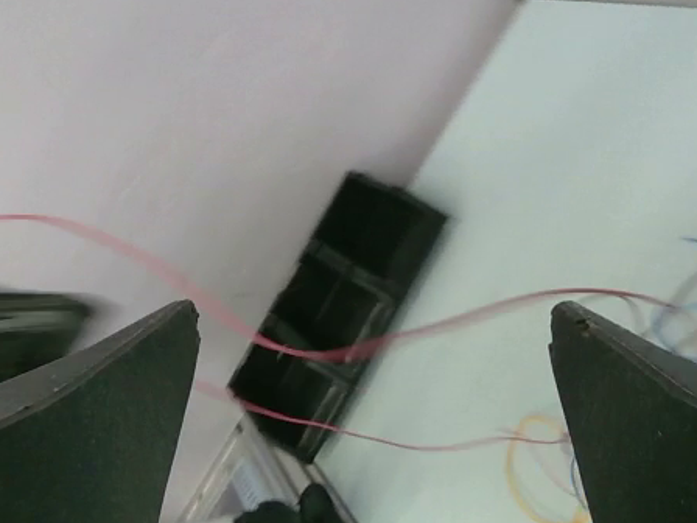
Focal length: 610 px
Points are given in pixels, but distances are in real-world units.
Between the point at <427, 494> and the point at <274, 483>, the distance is 0.269 meters.
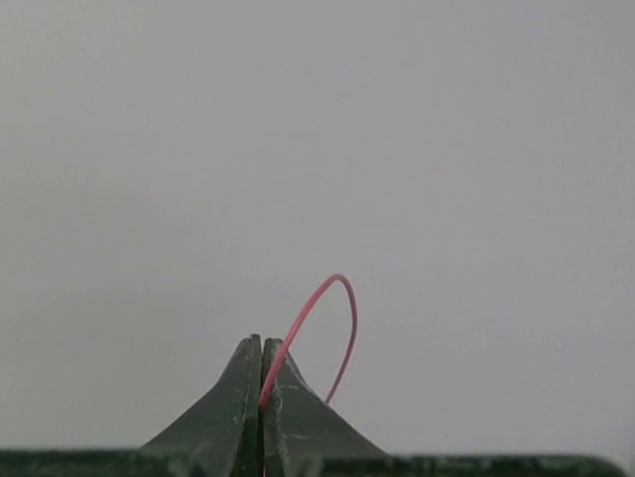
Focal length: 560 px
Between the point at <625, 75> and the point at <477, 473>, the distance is 0.291 meters.
